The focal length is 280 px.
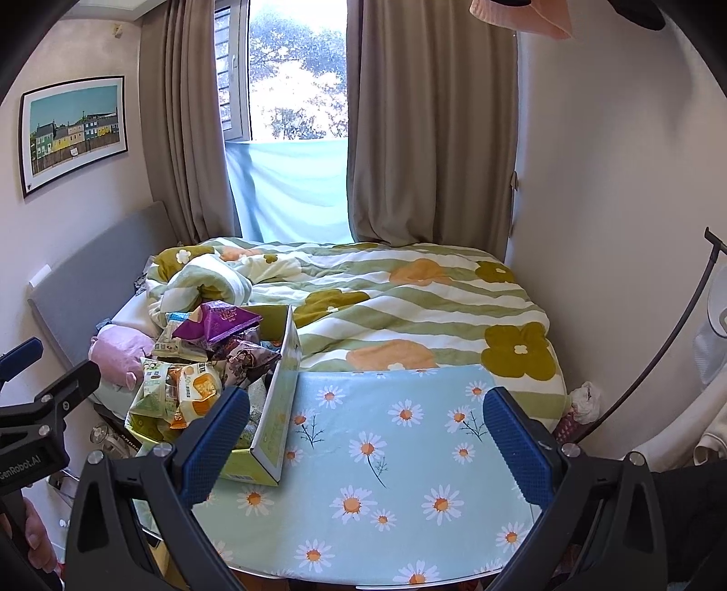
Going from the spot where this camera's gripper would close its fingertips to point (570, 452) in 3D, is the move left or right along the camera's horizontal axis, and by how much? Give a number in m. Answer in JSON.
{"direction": "right", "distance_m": 0.067}

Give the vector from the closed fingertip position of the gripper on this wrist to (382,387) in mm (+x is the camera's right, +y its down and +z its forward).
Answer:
(34, 113, 395)

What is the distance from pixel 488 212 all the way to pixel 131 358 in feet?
6.08

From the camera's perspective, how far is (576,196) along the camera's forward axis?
0.79 m

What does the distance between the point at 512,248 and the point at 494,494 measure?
1.41 meters

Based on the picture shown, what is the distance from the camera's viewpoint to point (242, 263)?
3.780 feet

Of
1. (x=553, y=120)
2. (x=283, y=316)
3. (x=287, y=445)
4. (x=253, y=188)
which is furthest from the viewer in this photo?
(x=253, y=188)

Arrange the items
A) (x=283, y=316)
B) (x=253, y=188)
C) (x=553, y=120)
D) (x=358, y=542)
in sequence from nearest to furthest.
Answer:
(x=358, y=542) < (x=283, y=316) < (x=553, y=120) < (x=253, y=188)

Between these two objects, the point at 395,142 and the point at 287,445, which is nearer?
the point at 287,445

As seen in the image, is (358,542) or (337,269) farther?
(337,269)

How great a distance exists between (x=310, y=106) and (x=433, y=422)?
161.4cm

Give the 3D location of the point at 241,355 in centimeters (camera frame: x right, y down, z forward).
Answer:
(-18.7, 7.0, 39.0)

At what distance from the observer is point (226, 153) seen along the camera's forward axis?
4.425 feet

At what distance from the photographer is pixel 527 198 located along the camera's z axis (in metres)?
1.18

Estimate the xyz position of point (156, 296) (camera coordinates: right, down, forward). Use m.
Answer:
(-0.860, -0.054, 0.923)

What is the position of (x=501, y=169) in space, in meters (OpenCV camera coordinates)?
(0.752, -0.768, 1.256)

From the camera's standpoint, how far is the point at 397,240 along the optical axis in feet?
4.61

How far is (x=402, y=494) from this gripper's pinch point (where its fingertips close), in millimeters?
328

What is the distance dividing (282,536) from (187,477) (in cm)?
36.0

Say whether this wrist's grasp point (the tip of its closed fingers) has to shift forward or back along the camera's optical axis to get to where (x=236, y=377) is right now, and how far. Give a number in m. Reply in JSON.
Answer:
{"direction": "forward", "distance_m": 0.253}

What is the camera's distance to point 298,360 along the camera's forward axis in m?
0.52

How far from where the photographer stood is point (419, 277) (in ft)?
3.74

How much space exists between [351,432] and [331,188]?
4.661 feet

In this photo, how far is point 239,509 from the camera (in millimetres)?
314

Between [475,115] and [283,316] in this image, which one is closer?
[283,316]

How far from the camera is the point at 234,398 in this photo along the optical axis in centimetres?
10.3

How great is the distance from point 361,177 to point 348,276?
0.53 m
